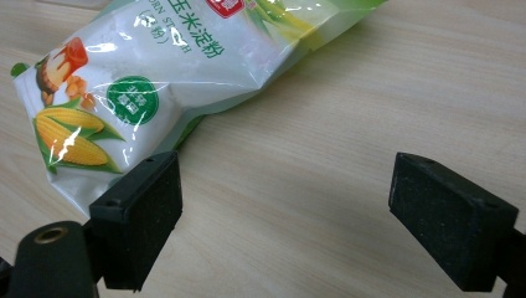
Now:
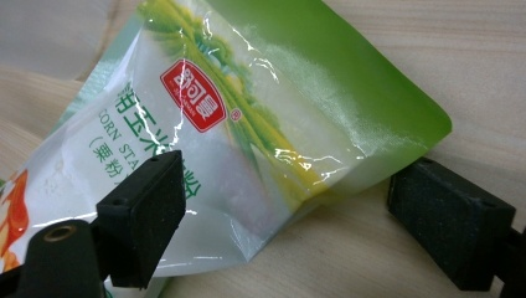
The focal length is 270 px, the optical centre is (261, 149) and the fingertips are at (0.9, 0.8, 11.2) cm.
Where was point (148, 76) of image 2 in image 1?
out of view
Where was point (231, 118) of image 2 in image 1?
[248, 7]
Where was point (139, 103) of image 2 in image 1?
out of view
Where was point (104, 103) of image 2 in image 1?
out of view
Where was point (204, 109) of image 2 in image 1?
[227, 4]
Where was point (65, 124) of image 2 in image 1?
[119, 0]
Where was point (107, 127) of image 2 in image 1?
[154, 4]
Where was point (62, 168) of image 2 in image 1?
[116, 28]
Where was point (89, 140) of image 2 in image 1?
[140, 11]
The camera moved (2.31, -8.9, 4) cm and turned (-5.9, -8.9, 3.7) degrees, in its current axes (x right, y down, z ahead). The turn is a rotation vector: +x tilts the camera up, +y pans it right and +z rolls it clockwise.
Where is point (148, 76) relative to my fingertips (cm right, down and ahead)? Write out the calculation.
Same point in image 1: out of view, so can't triangulate
Estimated depth ~ 12.4 cm
Right of the camera = (x - centre x) * depth / focal length = (148 - 261) * 12.4 / 270 = -5.2 cm
Down from the camera = (y - centre y) * depth / focal length = (76 - 149) * 12.4 / 270 = -3.4 cm
Offset = (right, down, depth) - fingertips = (-5.2, -3.4, 12.4) - (0.9, 0.8, 11.2) = (-6.1, -4.2, 1.2) cm
Between the fingers? no
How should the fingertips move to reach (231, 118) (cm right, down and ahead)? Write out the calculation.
Same point in image 1: (248, 7)
Lens distortion: small
With the camera's turn undone = (248, 7) rotated by (5.9, 8.9, -3.7) degrees = (280, -31)
Disparity in y = -31 - 118 = -149 px
Pixels from centre = -31 - 149 = -180 px
Depth = (focal length * move down - pixels from centre * move ahead) / disparity = (270 * (-8.9) - (-180) * 4) / (-149) = (-2403 - (-720)) / (-149) = -1683 / (-149) = 11.3 cm
Right of the camera = (x - centre x) * depth / focal length = (231 - 261) * 11.3 / 270 = -1.3 cm
Down from the camera = (y - centre y) * depth / focal length = (118 - 149) * 11.3 / 270 = -1.3 cm
Offset = (right, down, depth) - fingertips = (-1.3, -1.3, 11.3) - (0.9, 0.8, 11.2) = (-2.2, -2.1, 0.1) cm
Between the fingers? no
